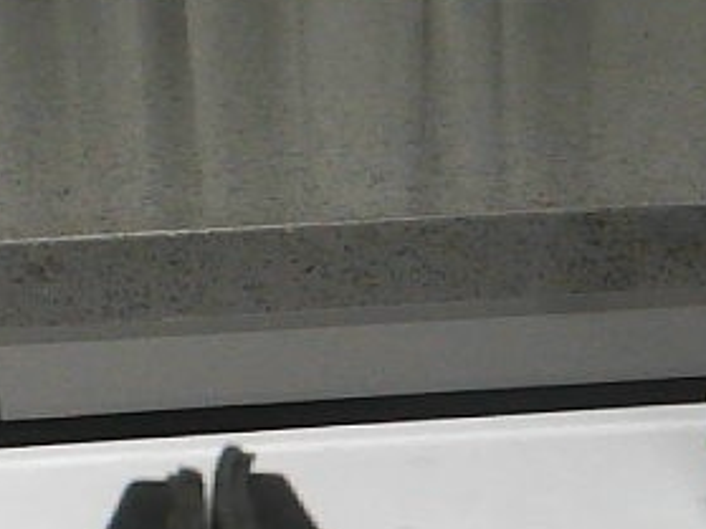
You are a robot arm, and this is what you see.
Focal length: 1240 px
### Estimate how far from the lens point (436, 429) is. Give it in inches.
21.5 in

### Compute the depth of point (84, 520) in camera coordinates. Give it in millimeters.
475 mm

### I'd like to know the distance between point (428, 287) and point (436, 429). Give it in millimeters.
65 mm

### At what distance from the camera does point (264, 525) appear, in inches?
4.3 in

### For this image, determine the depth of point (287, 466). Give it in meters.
0.516 m

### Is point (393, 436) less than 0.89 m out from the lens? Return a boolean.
true

